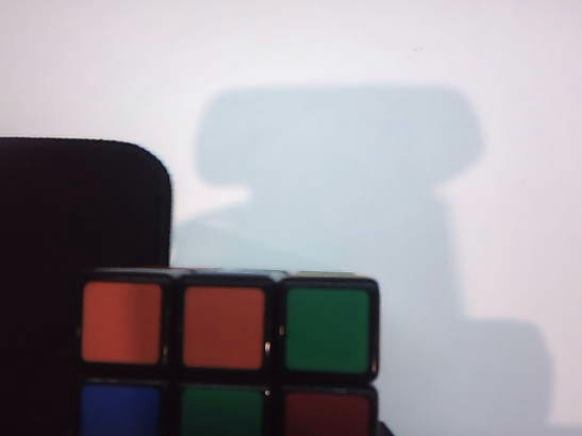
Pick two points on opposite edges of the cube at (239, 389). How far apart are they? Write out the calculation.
Actual size ≈ 5.5 cm
Endpoints: (80, 389), (375, 389)
Size in the image = 375 - 80 = 295 px
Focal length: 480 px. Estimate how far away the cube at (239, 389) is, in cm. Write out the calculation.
Depth = focal length · actual size / size in the image = 480 · 5.5 / 295 = 8.9 cm
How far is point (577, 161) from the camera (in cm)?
14.4
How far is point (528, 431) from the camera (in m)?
0.14
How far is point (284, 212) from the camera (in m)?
0.15
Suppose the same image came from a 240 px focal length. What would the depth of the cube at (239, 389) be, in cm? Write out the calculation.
Depth = focal length · actual size / size in the image = 240 · 5.5 / 295 = 4.5 cm
